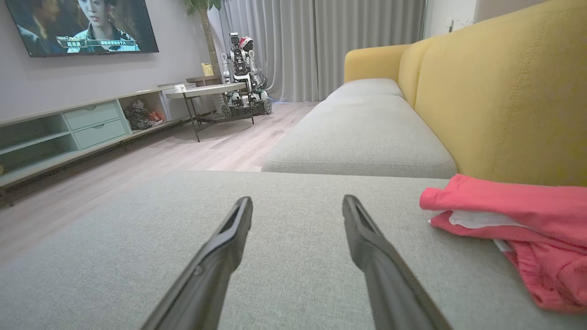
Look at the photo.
Q1. How far from the camera would you say the grey sofa seat at [362, 133] is, in m?
A1. From the lens, the grey sofa seat at [362, 133] is about 0.75 m away.

Q2. How far from the camera would you say point [101, 263] is, in m?
A2. From the lens, point [101, 263] is about 0.31 m away.

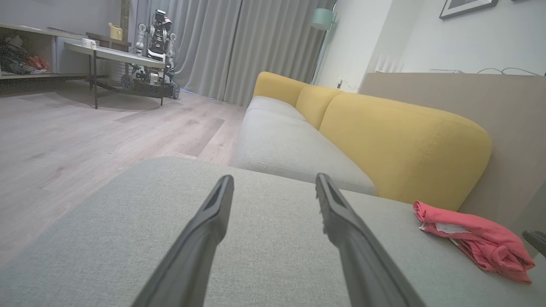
Q3. How far from the camera would you say the low table at [111, 56] is, in m?
A3. From the lens, the low table at [111, 56] is about 1.71 m away.

Q4. How far from the camera would you say point [482, 24] is, in m?
A4. From the lens, point [482, 24] is about 1.14 m away.

